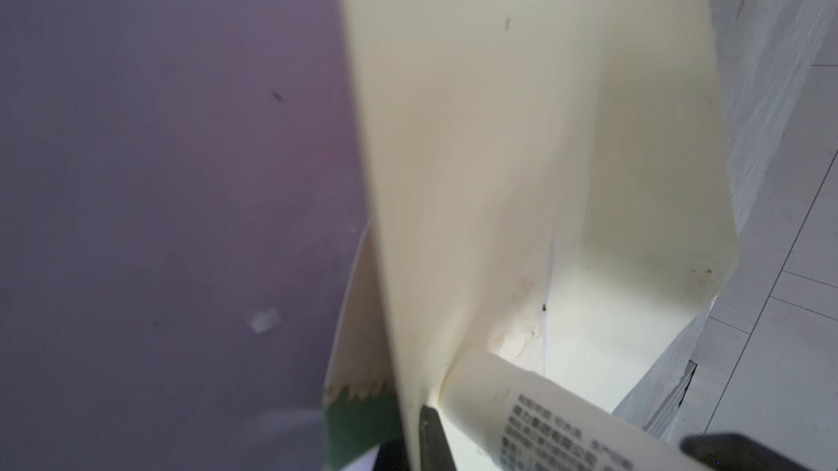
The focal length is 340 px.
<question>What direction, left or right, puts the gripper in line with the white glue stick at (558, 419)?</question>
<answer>right</answer>
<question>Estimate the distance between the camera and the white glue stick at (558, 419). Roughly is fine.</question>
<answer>8 centimeters</answer>
